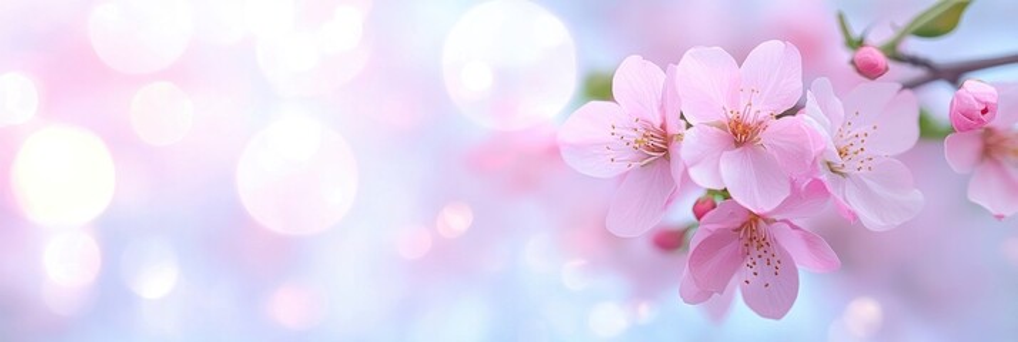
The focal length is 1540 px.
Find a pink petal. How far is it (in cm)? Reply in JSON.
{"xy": [772, 285], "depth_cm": 31.4}
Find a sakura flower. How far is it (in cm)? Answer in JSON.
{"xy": [630, 144], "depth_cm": 30.9}
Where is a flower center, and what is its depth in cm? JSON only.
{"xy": [759, 251], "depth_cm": 31.1}
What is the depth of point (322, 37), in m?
0.435
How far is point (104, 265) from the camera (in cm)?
42.4
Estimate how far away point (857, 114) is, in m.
0.316
